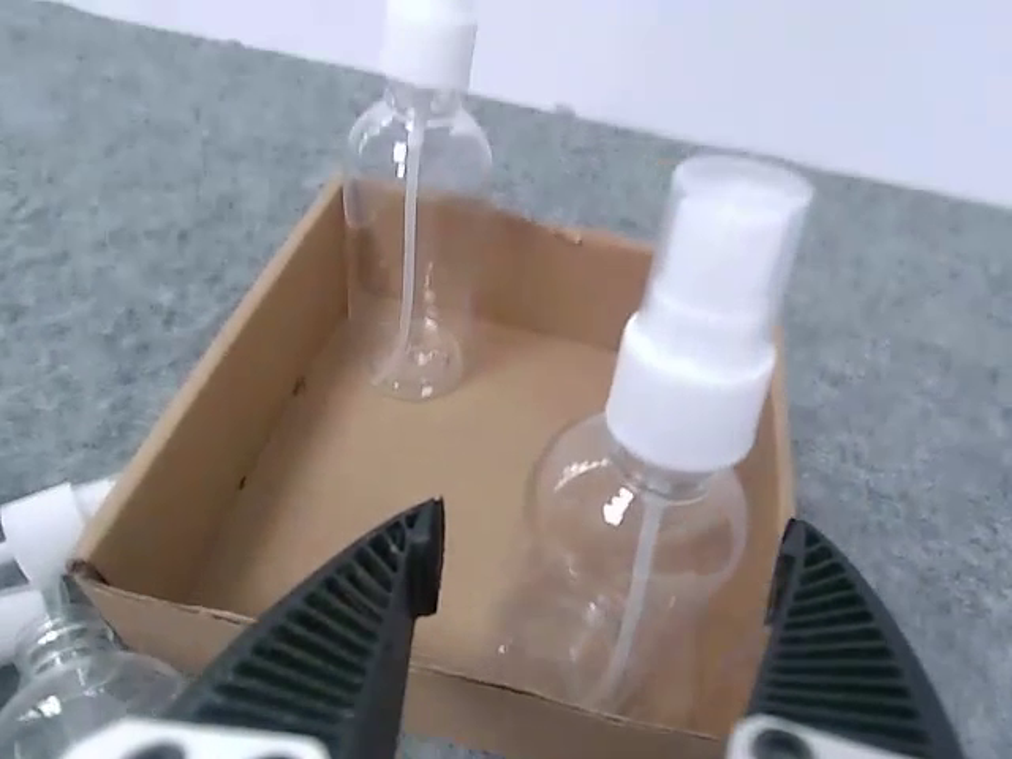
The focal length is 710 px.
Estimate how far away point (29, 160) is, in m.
0.351
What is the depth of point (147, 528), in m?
0.204
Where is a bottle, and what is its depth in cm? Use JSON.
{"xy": [419, 154], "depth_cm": 23.3}
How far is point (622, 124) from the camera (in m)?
0.478
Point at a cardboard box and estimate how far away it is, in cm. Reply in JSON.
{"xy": [275, 457], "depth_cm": 26.7}
